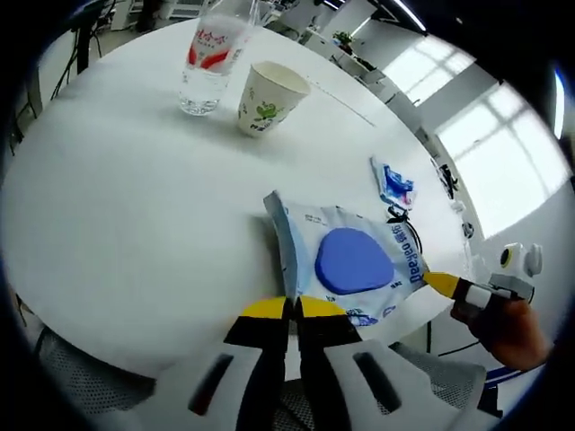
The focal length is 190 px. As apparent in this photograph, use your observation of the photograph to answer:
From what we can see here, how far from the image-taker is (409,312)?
247 millimetres

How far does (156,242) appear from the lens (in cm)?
11.9

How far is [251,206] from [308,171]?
10.1cm

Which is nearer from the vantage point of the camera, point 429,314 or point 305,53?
point 429,314

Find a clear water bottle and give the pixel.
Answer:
(208, 63)

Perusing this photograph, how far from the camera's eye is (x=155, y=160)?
0.141m

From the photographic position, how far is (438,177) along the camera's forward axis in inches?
42.07

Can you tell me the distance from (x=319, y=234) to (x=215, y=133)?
6.27 inches

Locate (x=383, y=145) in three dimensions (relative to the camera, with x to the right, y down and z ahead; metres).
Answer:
(0.262, -0.201, 0.485)

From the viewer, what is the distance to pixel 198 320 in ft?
0.370

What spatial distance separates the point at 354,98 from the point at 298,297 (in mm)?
695

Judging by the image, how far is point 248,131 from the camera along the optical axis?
0.674 feet

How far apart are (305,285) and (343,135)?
32.1 cm

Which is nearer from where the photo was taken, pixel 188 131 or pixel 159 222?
pixel 159 222

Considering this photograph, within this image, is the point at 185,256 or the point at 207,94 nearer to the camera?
the point at 185,256

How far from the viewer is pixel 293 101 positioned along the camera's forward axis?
0.172 m

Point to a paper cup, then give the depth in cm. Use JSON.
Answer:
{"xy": [267, 97], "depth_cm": 16.2}

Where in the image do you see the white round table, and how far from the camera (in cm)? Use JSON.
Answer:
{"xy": [135, 206], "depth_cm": 11.7}

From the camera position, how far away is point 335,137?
0.331 m

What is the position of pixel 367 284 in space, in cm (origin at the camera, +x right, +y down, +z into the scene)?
(7.2, 6.8, 16.5)
